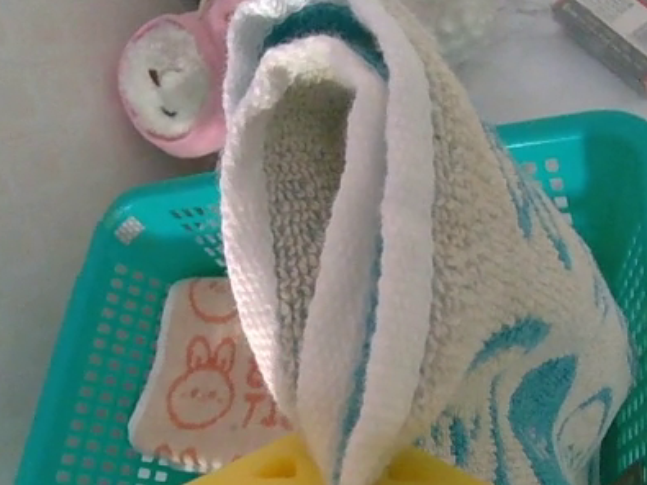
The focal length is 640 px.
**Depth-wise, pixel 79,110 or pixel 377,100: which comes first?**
pixel 377,100

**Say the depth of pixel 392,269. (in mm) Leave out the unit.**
71

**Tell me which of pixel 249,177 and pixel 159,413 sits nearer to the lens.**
pixel 249,177

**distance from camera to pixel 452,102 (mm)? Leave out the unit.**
80

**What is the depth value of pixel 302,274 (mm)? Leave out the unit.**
79

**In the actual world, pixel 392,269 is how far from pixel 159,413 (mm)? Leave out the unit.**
379

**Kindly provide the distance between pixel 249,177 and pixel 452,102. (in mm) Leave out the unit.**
27

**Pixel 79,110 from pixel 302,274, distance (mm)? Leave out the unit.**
487

